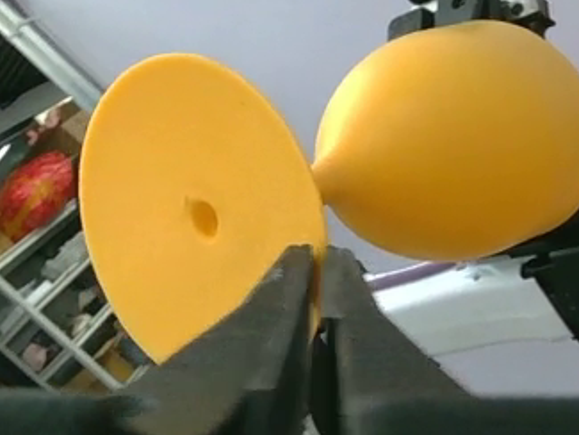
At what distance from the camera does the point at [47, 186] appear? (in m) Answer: 4.680
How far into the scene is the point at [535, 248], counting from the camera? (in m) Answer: 0.422
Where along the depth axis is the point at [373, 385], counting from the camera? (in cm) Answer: 8.1
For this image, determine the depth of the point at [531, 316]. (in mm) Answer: 444
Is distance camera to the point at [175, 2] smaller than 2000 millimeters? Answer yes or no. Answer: yes
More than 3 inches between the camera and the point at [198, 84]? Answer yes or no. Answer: yes
